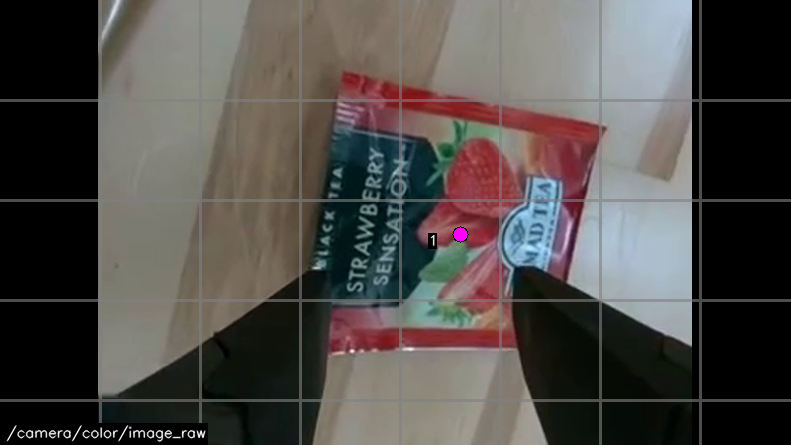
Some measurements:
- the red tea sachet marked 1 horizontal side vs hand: Right
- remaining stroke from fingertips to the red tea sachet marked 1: 3.2 cm
